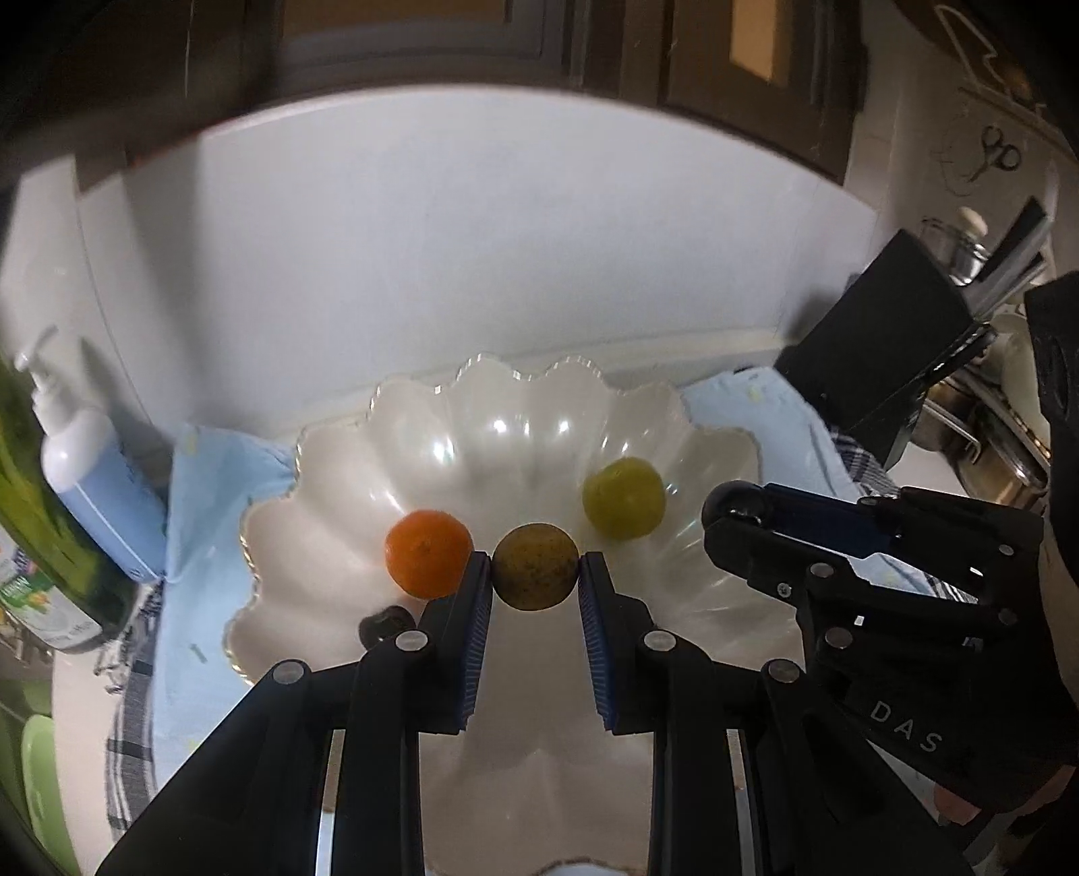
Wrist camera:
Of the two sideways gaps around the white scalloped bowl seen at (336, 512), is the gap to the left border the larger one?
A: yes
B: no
B
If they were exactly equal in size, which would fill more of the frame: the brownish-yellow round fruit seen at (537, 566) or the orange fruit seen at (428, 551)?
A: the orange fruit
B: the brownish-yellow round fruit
B
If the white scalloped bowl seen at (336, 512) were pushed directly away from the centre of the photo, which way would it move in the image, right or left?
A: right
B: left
B
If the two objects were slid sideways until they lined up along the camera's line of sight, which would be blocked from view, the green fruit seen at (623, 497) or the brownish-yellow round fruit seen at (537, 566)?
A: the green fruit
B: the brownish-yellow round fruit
A
